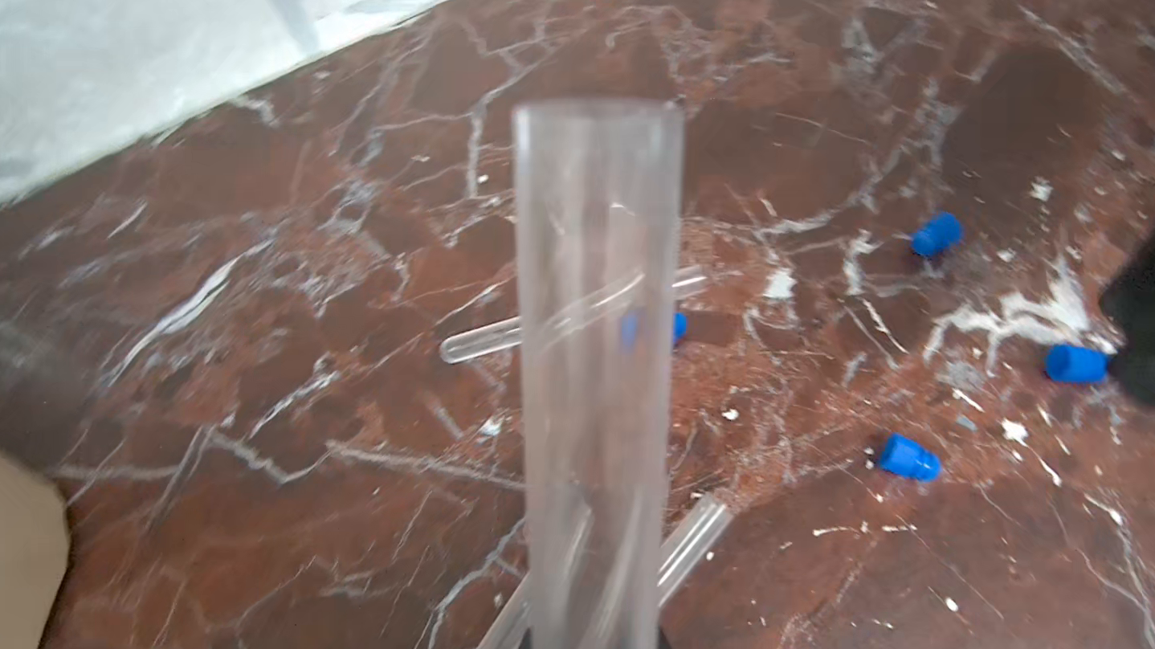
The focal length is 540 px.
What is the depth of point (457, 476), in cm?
27.5
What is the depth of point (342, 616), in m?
0.252
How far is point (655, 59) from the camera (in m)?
0.397
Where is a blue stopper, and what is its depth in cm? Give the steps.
Position in the image: (909, 460)
Edges: (884, 449), (939, 473)
Span in the image = sqrt((939 - 884)^2 + (473 - 449)^2) = 60 px
Actual span: about 2.5 cm
Distance from the camera = focal length * actual span / span in the image = 540 * 2.5 / 60 = 22.5 cm
